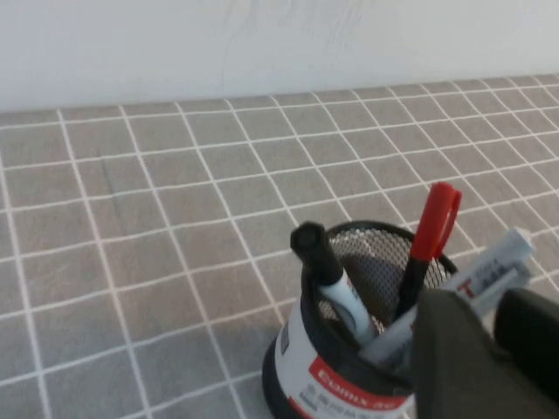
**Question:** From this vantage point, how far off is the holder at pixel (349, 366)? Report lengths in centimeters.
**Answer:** The depth is 23.7 cm.

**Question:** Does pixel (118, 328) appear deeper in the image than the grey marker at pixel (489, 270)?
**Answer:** yes

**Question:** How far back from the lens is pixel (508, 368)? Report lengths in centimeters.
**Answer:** 10.5 cm, roughly.

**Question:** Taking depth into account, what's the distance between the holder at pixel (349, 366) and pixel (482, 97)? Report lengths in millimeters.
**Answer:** ~503 mm

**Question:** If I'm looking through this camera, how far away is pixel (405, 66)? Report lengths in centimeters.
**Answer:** 59.2 cm from the camera.

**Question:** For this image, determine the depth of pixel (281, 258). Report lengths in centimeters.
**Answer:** It's about 39.5 cm away.

